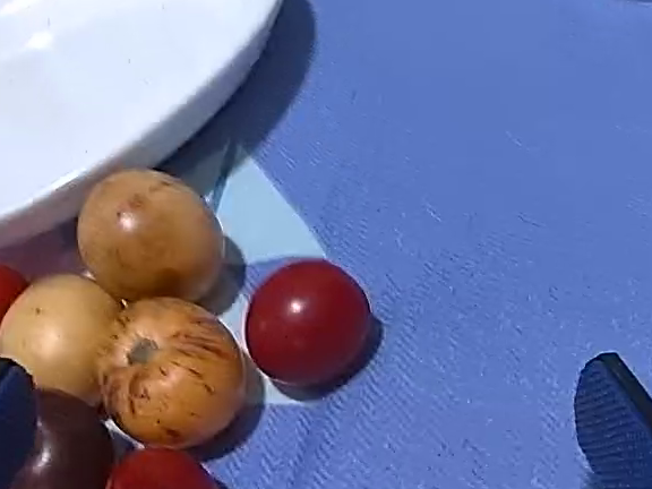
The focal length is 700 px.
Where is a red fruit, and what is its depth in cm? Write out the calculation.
Position in the image: (307, 315)
Edge pixels: (263, 370), (353, 280)
Size in pixels = sqrt((353 - 263)^2 + (370 - 280)^2) = 127 px
True size: about 3.2 cm
Depth = focal length * true size / size in pixels = 700 * 3.2 / 127 = 17.6 cm
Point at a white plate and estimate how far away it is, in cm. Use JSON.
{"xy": [125, 33], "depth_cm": 34.6}
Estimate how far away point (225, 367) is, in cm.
16.3
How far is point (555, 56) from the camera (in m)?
0.26
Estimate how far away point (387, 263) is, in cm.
20.4
